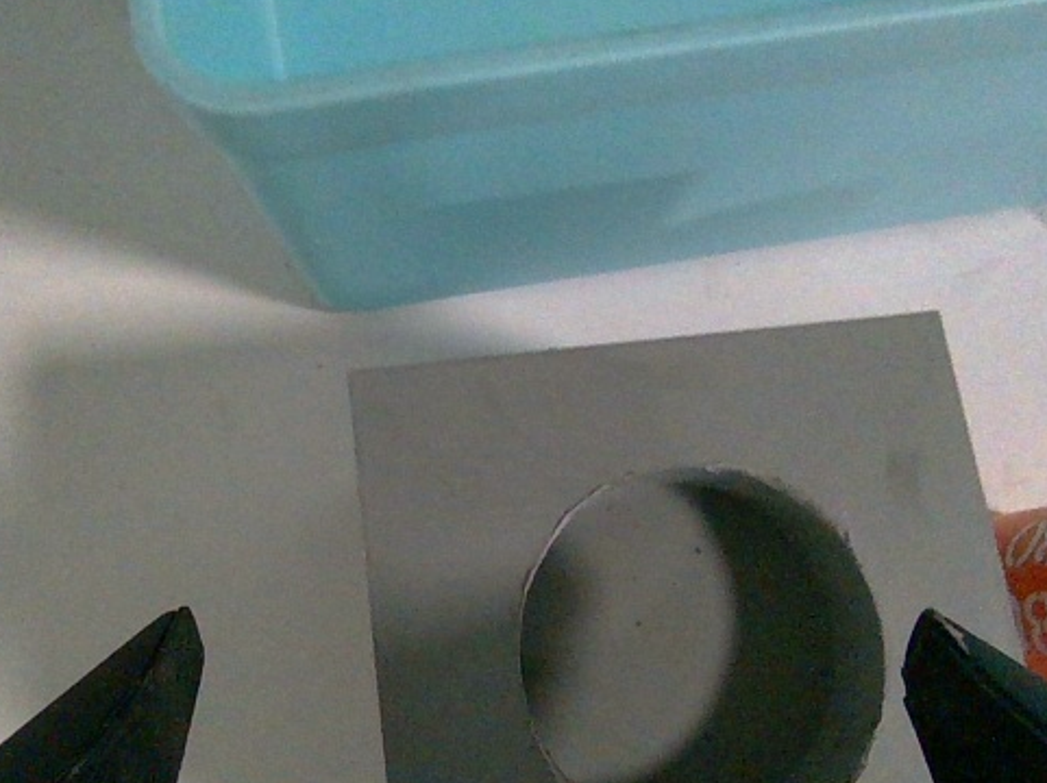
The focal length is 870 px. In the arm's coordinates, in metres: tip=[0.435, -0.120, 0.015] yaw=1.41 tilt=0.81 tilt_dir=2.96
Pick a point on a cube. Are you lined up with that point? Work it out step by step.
Cube: at (482, 536)
Spot straight below the gripper: (516, 629)
Error right in the picture ≈ -0.005 m
Error up in the picture ≈ 0.012 m
Picture right, in the arm's axes = (cos(yaw), sin(yaw)) = (cos(1.41), sin(1.41)) = (0.160, 0.987)
Picture up, in the arm's axes = (-sin(yaw), cos(yaw)) = (-0.987, 0.160)
Move = error right × picture right + error up × picture up = -0.005 × (0.160, 0.987) + 0.012 × (-0.987, 0.160) = (-0.013, -0.003) m
Goal = tip + move = (0.435, -0.120) + (-0.013, -0.003) = (0.422, -0.123) m
Distance to move = √((-0.013)² + (-0.003)²) = 0.013 m
Lined up (within 0.02 m)? 0.013 < 0.02, so yes
